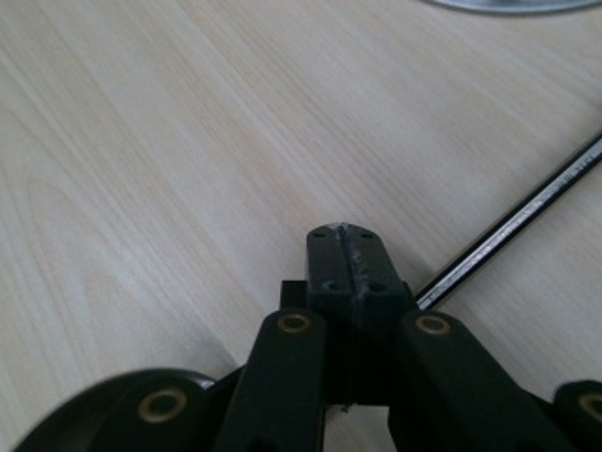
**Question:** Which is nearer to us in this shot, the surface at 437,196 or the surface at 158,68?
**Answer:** The surface at 437,196.

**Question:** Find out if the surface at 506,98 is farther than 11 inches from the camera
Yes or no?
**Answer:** No.

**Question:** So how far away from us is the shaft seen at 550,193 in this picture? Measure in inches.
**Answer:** 4.4 inches.

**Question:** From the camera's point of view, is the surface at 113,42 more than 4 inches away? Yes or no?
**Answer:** Yes.

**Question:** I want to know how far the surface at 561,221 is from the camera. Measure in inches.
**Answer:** Looks like 4.4 inches.

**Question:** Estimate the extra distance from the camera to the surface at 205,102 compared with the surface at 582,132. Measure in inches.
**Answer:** By about 0.8 inches.

